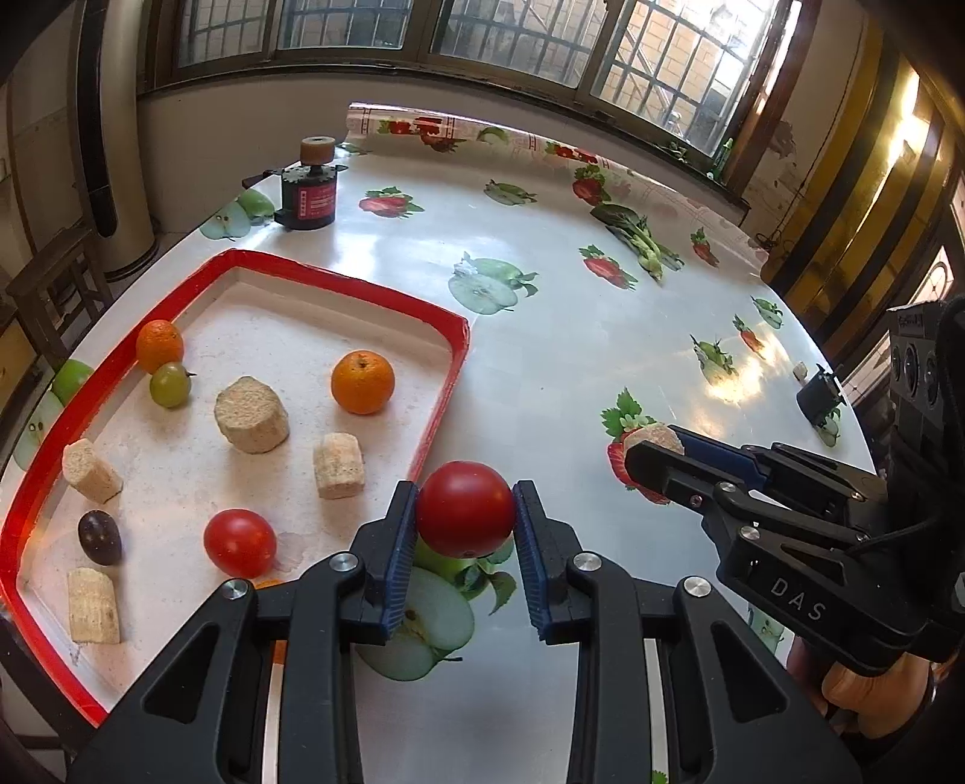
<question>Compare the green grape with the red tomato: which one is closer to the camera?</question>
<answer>the red tomato</answer>
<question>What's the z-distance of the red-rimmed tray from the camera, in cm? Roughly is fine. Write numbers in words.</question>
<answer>twenty-one centimetres</answer>
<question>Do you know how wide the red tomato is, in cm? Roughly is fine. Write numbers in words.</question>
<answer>three centimetres</answer>
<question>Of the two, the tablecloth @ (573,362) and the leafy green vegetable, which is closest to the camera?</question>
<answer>the tablecloth</answer>
